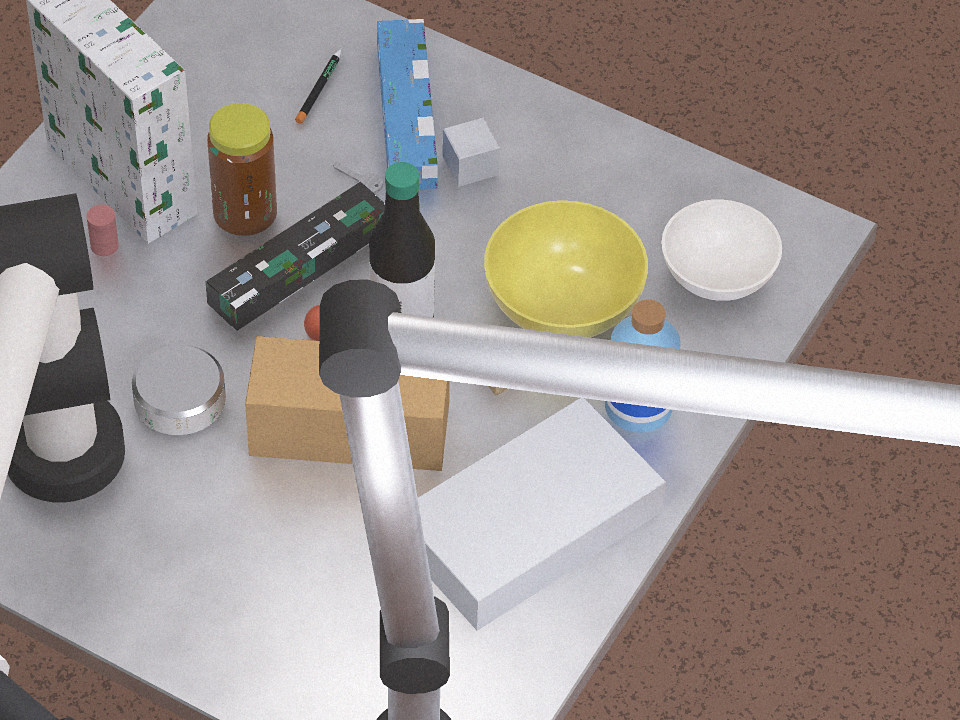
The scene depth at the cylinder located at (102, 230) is 9 feet.
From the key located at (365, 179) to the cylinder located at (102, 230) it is 1 foot.
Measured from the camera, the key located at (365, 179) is 9 feet away.
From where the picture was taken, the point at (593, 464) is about 8 feet away.
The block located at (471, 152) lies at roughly 9 feet from the camera.
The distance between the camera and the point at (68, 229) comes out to 8 feet.
